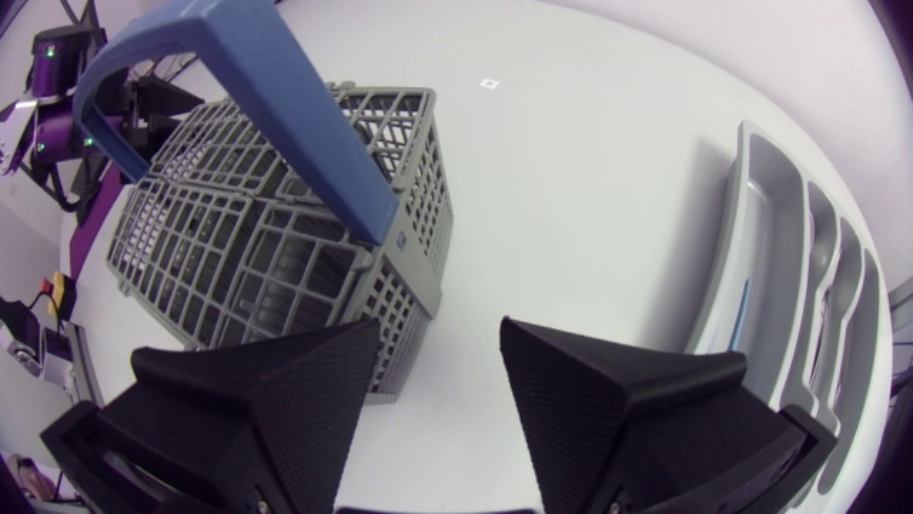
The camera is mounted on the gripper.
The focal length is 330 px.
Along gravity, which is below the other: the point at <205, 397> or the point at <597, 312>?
the point at <597, 312>
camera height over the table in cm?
about 21.3 centimetres
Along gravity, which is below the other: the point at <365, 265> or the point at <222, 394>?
the point at <365, 265>
